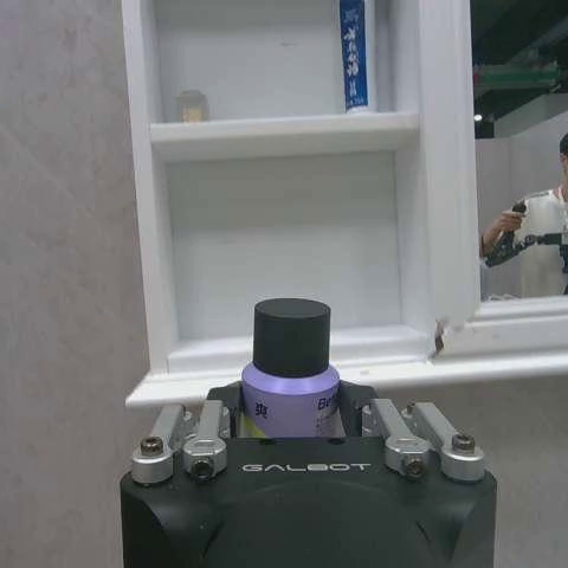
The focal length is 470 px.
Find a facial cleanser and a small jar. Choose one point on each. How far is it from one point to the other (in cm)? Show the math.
Facial cleanser: at (354, 53), depth ≈ 48.9 cm
Small jar: at (192, 107), depth ≈ 46.8 cm
Offset across the image ≈ 18.0 cm
Depth offset = 48.9 - 46.8 = 2.1 cm
Total distance = sqrt(offset across the image^2 + depth offset^2) = sqrt(18.0^2 + 2.1^2) = 18.1 cm
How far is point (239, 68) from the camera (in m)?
0.517
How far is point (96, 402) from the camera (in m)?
0.543
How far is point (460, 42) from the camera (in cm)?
42.3
